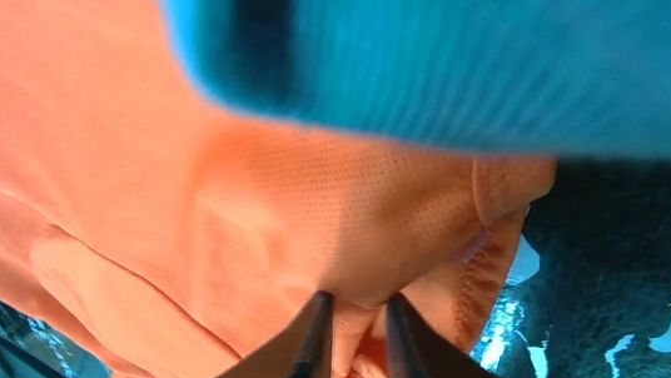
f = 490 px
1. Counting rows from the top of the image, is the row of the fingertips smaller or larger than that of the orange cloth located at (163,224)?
larger
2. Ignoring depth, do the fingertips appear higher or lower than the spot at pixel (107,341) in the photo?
higher
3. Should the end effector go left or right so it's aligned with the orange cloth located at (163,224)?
left
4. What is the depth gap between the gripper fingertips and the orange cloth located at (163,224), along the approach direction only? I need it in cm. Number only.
4.7
